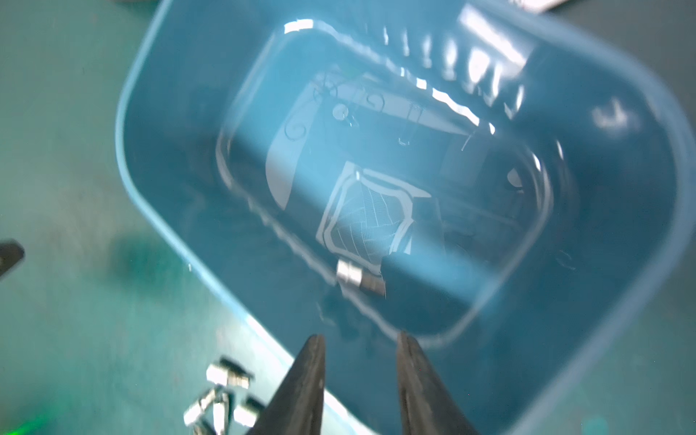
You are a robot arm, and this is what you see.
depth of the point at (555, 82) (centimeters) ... 10.5
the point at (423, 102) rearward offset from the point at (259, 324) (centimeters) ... 5.0
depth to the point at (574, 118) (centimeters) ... 11.3
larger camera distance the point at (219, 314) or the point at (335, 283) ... point at (219, 314)
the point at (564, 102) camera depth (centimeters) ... 11.0
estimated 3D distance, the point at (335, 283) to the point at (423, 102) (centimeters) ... 12.9
